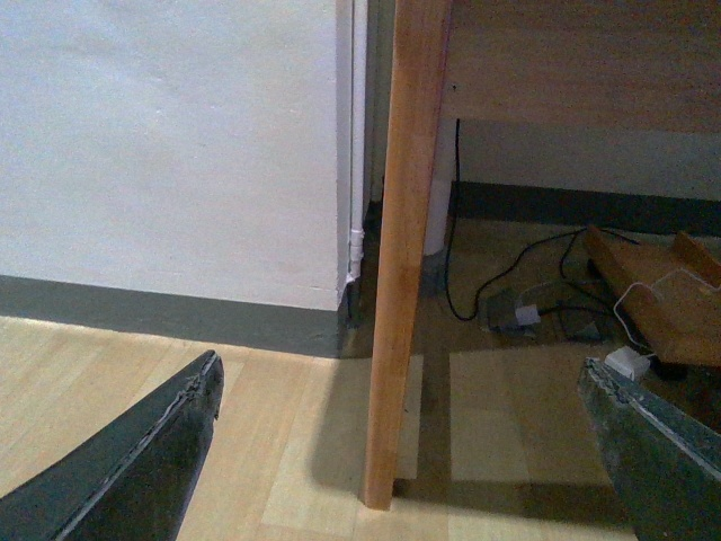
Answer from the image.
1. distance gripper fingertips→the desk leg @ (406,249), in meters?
It measures 0.291 m.
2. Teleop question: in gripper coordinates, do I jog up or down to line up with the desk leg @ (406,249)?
Go down.
